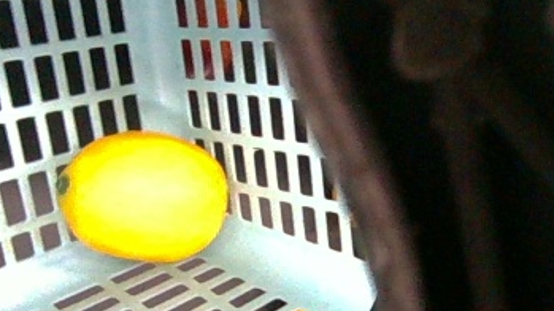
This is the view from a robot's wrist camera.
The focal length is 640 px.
Let me know whether the lemon at (145, 197) exceeds 36mm in width. Answer: yes
